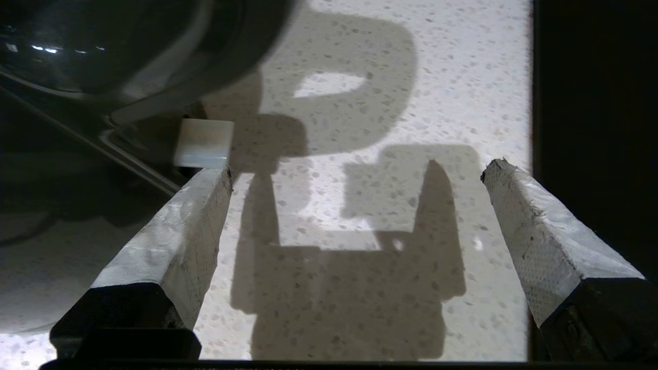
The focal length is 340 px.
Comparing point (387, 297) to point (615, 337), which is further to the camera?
point (387, 297)

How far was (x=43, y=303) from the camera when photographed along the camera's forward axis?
143 millimetres

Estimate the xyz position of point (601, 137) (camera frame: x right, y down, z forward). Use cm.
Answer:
(14.4, -2.8, 17.4)

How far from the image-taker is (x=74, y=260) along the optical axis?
0.473 feet

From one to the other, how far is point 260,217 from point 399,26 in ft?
0.447

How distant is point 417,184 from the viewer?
16.8 cm

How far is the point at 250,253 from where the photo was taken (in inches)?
6.13

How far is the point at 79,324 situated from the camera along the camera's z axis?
66 mm

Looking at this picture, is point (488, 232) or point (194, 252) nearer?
point (194, 252)

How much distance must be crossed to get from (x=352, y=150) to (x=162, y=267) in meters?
0.114

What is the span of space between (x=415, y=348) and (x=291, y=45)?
0.169 metres

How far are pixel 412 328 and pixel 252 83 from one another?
14.8 centimetres

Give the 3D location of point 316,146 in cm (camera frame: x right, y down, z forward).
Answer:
(-0.7, -2.2, 17.2)

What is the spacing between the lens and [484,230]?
0.162 metres

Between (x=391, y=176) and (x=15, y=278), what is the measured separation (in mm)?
171

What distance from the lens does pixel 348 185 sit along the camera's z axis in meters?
0.166

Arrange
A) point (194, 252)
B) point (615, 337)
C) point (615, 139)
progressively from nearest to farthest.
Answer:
point (615, 337) < point (194, 252) < point (615, 139)

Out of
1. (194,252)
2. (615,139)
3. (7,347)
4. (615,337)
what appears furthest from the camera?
(615,139)

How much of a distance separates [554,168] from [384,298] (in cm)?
11.0

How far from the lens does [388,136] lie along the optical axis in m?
0.175

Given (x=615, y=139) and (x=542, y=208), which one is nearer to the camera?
(x=542, y=208)

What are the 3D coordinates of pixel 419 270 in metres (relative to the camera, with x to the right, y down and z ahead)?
(0.042, 0.037, 0.155)

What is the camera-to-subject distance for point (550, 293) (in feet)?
0.285
